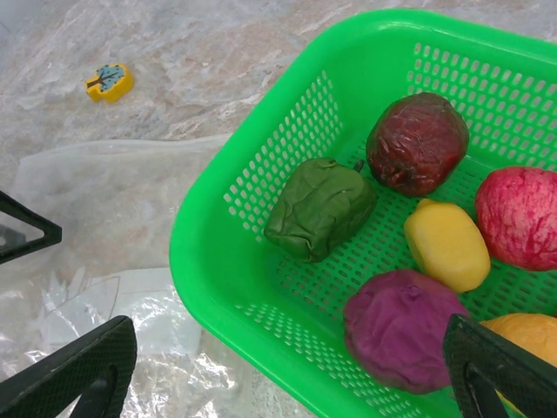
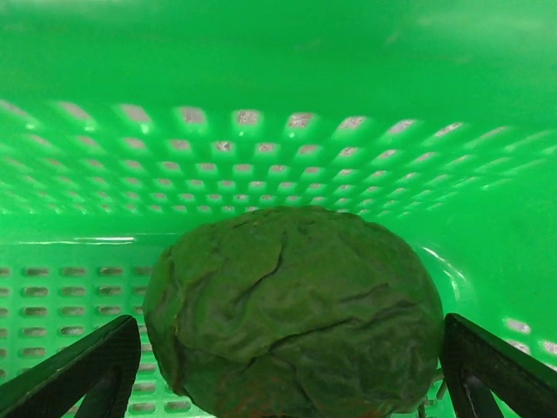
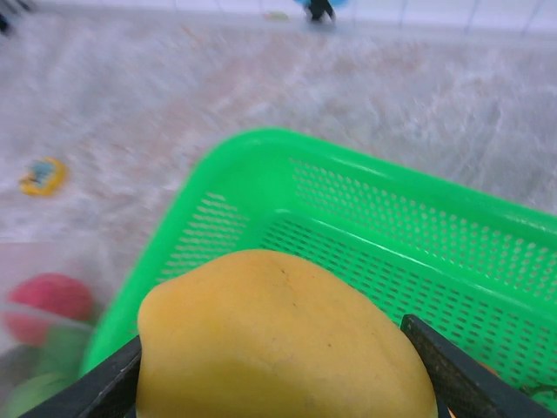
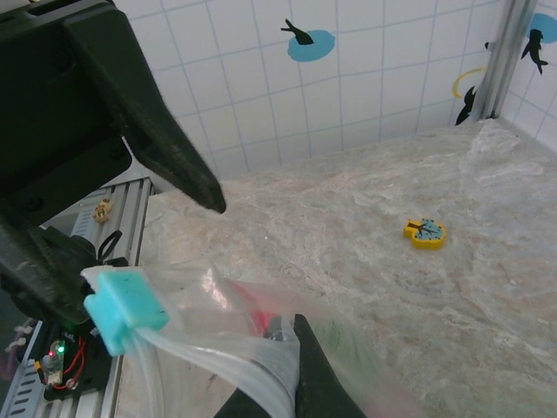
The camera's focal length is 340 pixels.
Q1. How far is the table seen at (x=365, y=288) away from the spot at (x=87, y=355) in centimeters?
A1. Roughly 35.8 centimeters.

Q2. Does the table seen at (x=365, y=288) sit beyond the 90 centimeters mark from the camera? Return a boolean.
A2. False

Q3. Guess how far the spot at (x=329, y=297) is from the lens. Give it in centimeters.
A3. Roughly 44.0 centimeters.

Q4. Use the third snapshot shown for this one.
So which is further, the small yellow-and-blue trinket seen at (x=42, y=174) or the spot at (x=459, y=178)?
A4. The small yellow-and-blue trinket seen at (x=42, y=174).

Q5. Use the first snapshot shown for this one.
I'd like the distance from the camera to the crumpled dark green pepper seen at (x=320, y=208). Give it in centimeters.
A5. Roughly 23.7 centimeters.

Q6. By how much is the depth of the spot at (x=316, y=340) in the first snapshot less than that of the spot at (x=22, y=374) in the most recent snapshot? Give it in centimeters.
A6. 17.9 centimeters.

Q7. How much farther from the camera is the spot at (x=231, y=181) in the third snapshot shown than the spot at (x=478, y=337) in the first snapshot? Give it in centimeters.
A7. 22.1 centimeters.

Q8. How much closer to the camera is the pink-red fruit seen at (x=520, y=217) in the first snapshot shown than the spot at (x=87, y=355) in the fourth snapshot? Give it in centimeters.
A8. 20.7 centimeters.

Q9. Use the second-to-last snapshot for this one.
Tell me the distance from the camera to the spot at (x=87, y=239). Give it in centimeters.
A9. Roughly 39.8 centimeters.

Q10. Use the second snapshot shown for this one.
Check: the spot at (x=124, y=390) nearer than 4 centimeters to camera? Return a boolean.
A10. False

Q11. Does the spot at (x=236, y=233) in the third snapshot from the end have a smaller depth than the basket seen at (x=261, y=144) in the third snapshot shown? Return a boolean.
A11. True

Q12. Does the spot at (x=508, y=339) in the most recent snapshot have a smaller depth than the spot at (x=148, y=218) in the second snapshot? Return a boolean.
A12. False

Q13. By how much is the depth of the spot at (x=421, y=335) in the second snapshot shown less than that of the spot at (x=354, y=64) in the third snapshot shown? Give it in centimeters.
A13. 32.0 centimeters.

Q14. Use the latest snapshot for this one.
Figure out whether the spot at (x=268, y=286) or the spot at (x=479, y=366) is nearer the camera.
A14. The spot at (x=479, y=366).

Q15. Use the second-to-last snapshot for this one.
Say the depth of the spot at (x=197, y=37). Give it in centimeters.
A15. Roughly 47.6 centimeters.

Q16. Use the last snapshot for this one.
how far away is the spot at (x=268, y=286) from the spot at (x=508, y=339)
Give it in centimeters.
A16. Roughly 28.5 centimeters.

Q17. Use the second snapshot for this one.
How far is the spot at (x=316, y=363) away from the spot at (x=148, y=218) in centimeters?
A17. Roughly 7.3 centimeters.

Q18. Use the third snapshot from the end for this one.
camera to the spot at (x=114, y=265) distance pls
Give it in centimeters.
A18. Roughly 11.6 centimeters.

